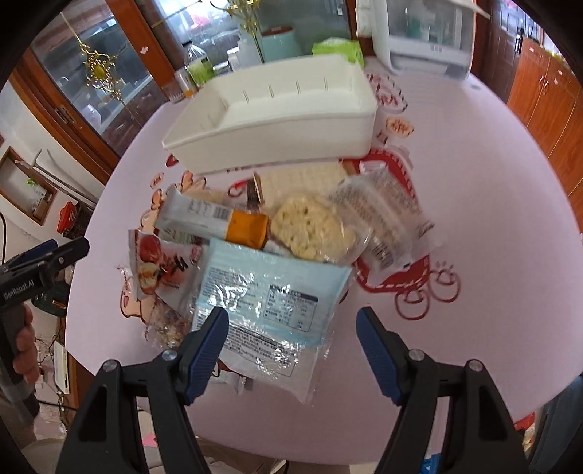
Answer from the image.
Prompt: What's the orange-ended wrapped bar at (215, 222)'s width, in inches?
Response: Approx. 1.5 in.

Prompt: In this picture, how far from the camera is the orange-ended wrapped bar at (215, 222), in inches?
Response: Approx. 8.9 in.

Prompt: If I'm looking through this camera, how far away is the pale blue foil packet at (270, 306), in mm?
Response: Approx. 184 mm.

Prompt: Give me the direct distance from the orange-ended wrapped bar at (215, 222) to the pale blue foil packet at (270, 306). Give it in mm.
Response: Approx. 108 mm.

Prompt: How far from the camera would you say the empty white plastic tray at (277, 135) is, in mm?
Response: Approx. 251 mm.

